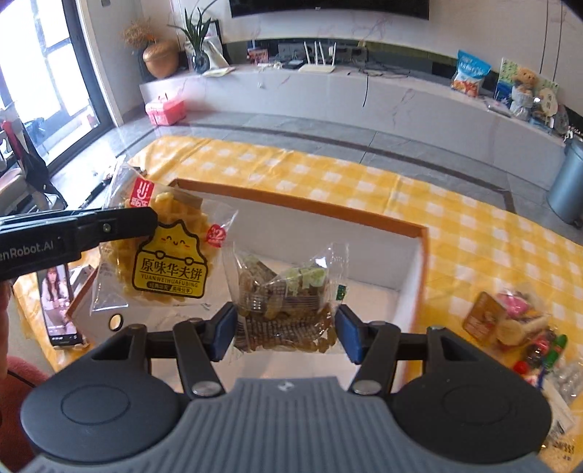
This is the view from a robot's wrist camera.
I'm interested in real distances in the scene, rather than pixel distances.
Find the distance between pixel 104,153 and pixel 80,139.
=> Straight line: 0.60 meters.
Is pixel 510,306 or is pixel 105,160 the farther one from the camera?
=> The farther one is pixel 105,160.
What's the length of the vector from pixel 105,160 to pixel 99,48?
=> It's about 1.15 meters.
camera to pixel 99,48 distance pls
=> Somewhere near 1.46 meters.
Say the depth of pixel 104,153.
=> About 1.70 meters from the camera.
What distance is pixel 182,50 from the camera at?
=> Around 1.71 meters.
